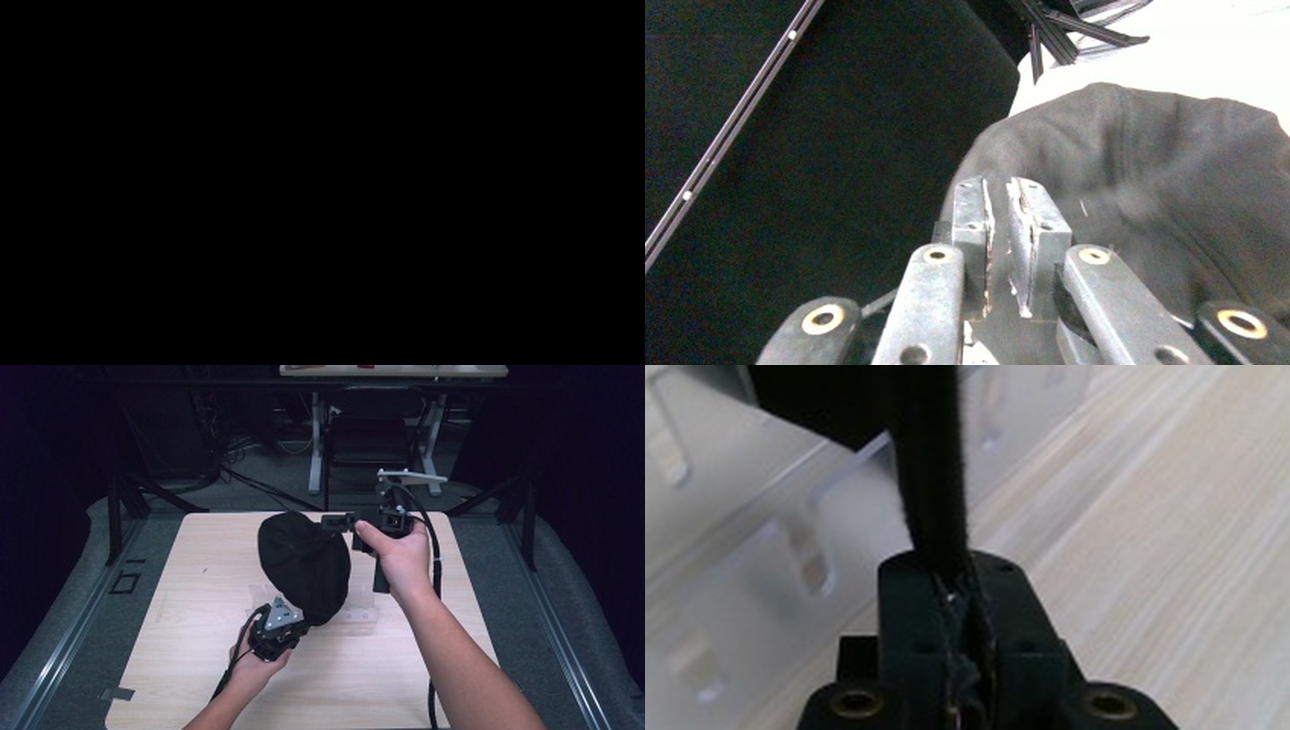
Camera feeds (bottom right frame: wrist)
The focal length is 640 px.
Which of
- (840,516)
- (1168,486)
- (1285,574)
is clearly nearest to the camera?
(840,516)

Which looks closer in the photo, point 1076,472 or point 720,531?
point 720,531

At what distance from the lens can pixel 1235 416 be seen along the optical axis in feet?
0.915

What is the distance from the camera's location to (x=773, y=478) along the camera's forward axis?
231 mm

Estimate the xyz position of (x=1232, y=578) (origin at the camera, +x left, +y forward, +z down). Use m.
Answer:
(-0.089, 0.228, 0.011)

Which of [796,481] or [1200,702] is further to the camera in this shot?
[796,481]

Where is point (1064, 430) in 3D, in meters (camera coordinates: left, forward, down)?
(-0.038, 0.266, -0.047)

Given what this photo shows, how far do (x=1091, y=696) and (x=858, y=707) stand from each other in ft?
0.091

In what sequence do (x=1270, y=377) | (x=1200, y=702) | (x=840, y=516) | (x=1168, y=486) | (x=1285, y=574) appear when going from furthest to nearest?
1. (x=1270, y=377)
2. (x=1168, y=486)
3. (x=1285, y=574)
4. (x=1200, y=702)
5. (x=840, y=516)

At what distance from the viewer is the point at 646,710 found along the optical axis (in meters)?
0.136

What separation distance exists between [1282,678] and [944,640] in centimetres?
15.9

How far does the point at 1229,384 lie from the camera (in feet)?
0.954

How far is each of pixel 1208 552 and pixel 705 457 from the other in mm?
174

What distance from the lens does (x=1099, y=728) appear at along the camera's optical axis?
72 mm

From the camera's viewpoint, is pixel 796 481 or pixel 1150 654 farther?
pixel 796 481

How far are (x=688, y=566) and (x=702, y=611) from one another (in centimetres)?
8.4

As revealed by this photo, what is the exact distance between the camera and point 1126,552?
232 mm

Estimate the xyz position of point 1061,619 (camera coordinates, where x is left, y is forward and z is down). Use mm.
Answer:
(-30, 213, 24)

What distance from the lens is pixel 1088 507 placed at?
0.242 meters

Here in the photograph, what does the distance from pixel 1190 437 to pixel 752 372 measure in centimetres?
17.4

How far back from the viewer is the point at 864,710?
73 millimetres

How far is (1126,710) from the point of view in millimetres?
75

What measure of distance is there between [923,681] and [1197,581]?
0.546ft
